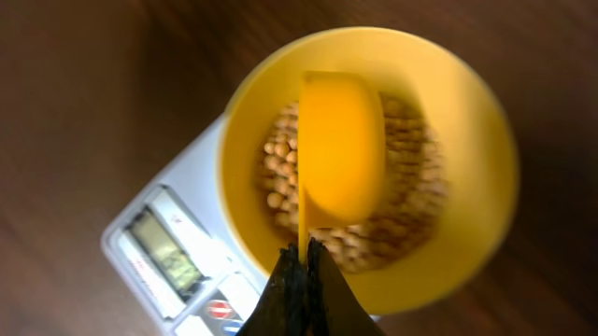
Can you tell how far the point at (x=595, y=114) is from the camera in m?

Approximately 0.198 m.

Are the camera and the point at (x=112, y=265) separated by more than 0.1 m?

yes

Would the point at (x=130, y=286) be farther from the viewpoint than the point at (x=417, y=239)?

yes

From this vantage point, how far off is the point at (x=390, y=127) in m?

0.155 m.

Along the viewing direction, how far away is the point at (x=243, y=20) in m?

It's about 0.244 m away.

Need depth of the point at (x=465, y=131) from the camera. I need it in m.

It's about 0.128 m away.

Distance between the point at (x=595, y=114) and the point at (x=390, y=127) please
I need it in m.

About 0.156 m apart.

